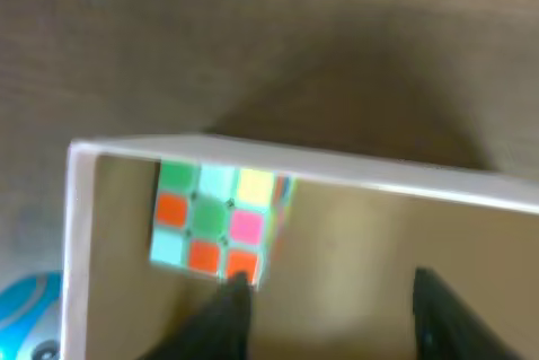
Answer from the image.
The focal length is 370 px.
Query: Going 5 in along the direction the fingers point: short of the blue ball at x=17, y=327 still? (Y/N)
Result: N.
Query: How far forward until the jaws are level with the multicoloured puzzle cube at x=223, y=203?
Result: About 0.075 m.
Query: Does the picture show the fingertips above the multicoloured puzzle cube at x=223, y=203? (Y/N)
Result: N.
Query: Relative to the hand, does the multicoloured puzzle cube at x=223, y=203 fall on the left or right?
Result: Left.
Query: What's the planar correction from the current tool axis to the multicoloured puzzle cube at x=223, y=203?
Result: Left by 0.046 m; down by 0.021 m.
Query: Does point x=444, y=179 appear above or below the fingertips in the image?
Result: Above.
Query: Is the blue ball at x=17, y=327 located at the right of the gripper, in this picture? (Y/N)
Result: N.
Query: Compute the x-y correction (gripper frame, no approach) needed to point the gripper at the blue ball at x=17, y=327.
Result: Left by 0.165 m; down by 0.096 m.
